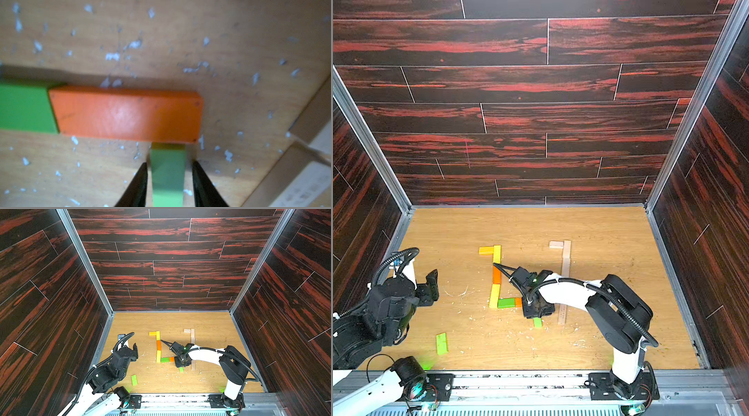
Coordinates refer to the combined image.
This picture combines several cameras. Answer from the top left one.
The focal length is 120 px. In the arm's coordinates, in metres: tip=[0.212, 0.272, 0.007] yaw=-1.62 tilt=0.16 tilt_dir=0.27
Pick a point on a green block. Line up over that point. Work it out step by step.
Green block: at (167, 179)
Spot straight below the gripper: (168, 168)
Gap right in the image ~ 0.000 m
Gap up in the image ~ 0.000 m
Image right, in the arm's axes = (cos(yaw), sin(yaw)) = (cos(-1.62), sin(-1.62)) = (-0.049, -0.999)
Image up, in the arm's axes = (-sin(yaw), cos(yaw)) = (0.999, -0.049)
Move = gap right * image right + gap up * image up = 0.000 * (-0.049, -0.999) + 0.000 * (0.999, -0.049) = (0.000, 0.000) m
New position = tip + move = (0.212, 0.272) + (0.000, 0.000) = (0.212, 0.272) m
Distance to move = sqrt(0.000**2 + 0.000**2) = 0.000 m
Lined up already (within 0.02 m)? 0.000 < 0.02, so yes
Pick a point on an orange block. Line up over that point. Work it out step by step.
Orange block: at (125, 115)
Spot straight below the gripper: (168, 168)
Gap right in the image ~ -0.025 m
Gap up in the image ~ 0.050 m
Image right, in the arm's axes = (cos(yaw), sin(yaw)) = (cos(-1.62), sin(-1.62)) = (-0.049, -0.999)
Image up, in the arm's axes = (-sin(yaw), cos(yaw)) = (0.999, -0.049)
Move = gap right * image right + gap up * image up = -0.025 * (-0.049, -0.999) + 0.050 * (0.999, -0.049) = (0.051, 0.023) m
New position = tip + move = (0.212, 0.272) + (0.051, 0.023) = (0.263, 0.295) m
Distance to move = sqrt(0.051**2 + 0.023**2) = 0.056 m
Lined up already (within 0.02 m)? 0.056 >= 0.02, so no
